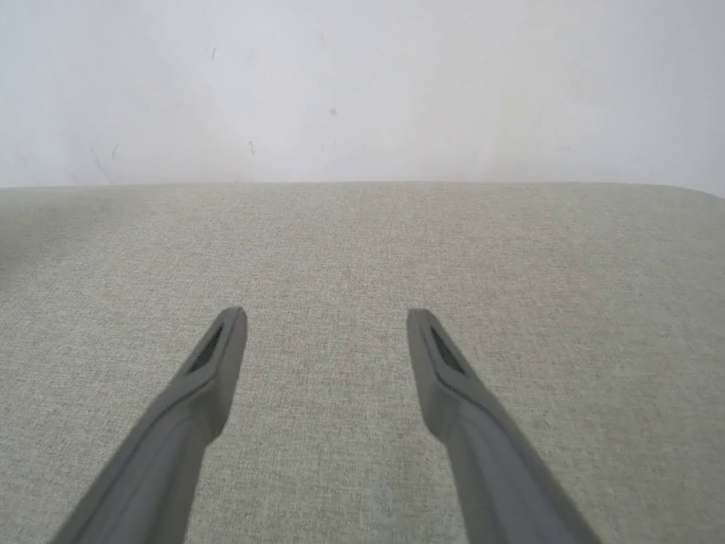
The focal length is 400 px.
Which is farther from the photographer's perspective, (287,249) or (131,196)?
(131,196)

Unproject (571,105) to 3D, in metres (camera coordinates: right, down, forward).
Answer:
(0.261, -0.209, 0.521)

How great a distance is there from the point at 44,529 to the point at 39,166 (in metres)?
0.70

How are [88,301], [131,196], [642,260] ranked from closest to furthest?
[88,301]
[642,260]
[131,196]

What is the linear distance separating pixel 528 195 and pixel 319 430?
0.32m

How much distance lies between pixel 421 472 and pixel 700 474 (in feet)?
0.39

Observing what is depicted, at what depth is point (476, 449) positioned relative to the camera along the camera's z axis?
2.77 inches

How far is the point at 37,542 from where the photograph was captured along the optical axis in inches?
5.89

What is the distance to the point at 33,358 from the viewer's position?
8.41 inches

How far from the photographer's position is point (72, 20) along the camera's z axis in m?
0.49

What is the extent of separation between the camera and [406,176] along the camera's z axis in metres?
0.59

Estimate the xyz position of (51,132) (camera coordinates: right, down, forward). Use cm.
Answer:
(-49.7, -22.3, 59.1)

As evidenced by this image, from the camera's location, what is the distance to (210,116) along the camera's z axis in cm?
56.0

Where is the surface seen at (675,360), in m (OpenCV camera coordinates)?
(0.166, 0.047, 0.224)

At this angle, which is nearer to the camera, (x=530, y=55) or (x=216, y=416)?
(x=216, y=416)

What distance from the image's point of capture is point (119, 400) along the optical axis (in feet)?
0.64

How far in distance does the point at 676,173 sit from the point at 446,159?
1.004 ft

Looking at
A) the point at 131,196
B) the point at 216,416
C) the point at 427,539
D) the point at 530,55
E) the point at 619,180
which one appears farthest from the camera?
the point at 619,180

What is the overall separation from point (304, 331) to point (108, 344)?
4.49 inches

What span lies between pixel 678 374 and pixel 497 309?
0.305 feet

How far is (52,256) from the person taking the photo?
30.0 centimetres

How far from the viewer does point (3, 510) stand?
157 mm

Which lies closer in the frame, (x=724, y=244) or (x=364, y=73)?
(x=724, y=244)
